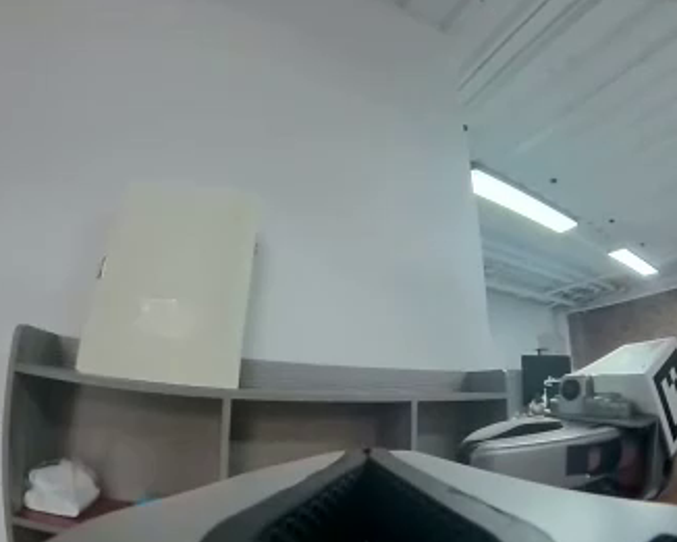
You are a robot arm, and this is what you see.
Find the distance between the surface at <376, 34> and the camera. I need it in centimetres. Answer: About 105.0 cm.
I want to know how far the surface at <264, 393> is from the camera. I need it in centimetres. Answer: About 42.4 cm.
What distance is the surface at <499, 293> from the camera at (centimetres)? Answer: About 433.3 cm.
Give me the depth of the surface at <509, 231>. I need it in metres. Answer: About 3.004 m.
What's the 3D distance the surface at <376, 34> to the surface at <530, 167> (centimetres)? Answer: About 173.3 cm.
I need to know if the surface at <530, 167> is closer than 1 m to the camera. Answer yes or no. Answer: No.
